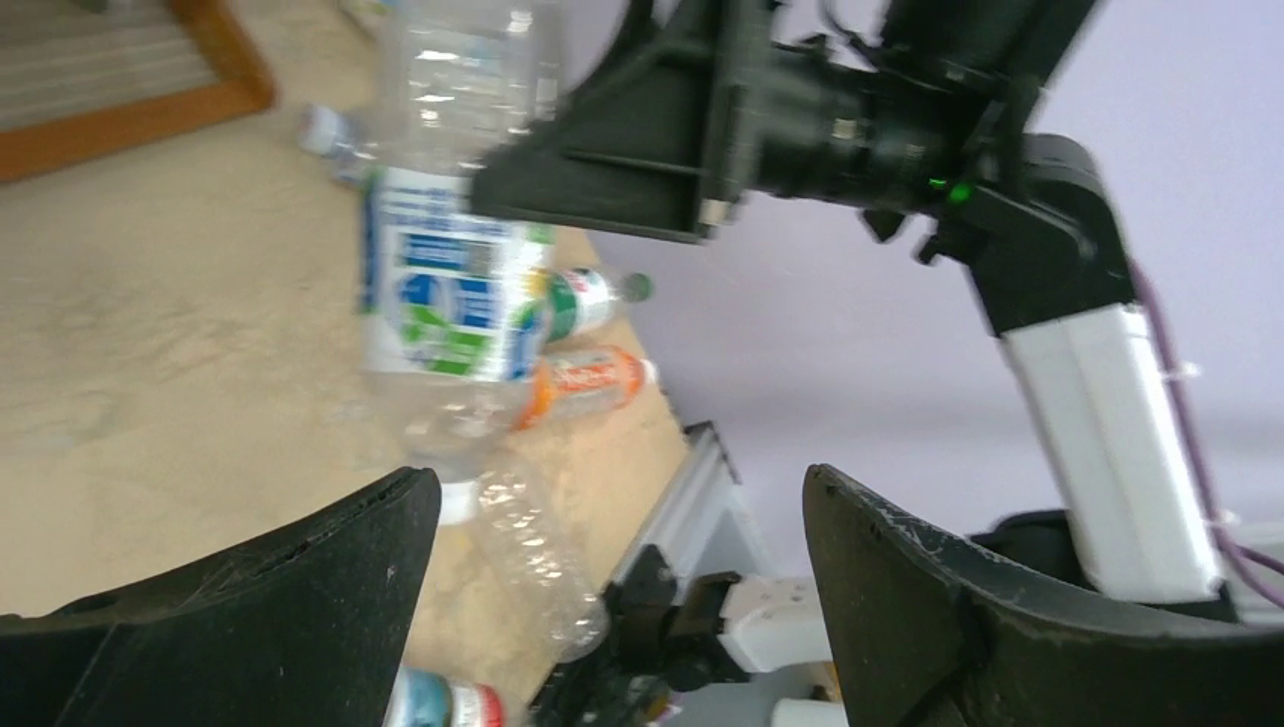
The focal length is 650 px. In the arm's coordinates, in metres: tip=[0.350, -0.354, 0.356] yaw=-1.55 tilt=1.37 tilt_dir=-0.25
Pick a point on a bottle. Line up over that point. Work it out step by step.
Bottle: pixel (591, 379)
Going straight down, the gripper lands at: (118, 563)
Offset right in the image ≈ 0.290 m
Offset up in the image ≈ 0.182 m
Image right, in the arm's axes = (cos(yaw), sin(yaw)) = (cos(-1.55), sin(-1.55)) = (0.021, -1.000)
Image up, in the arm's axes = (-sin(yaw), cos(yaw)) = (1.000, 0.021)
Move = offset right · image right + offset up · image up = 0.290 · (0.021, -1.000) + 0.182 · (1.000, 0.021) = (0.188, -0.286) m
Goal = tip + move = (0.350, -0.354) + (0.188, -0.286) = (0.538, -0.640) m
Distance to move = √(0.188² + (-0.286)²) = 0.342 m
Lined up before the move (within 0.02 m)? 0.342 ≥ 0.02, so no
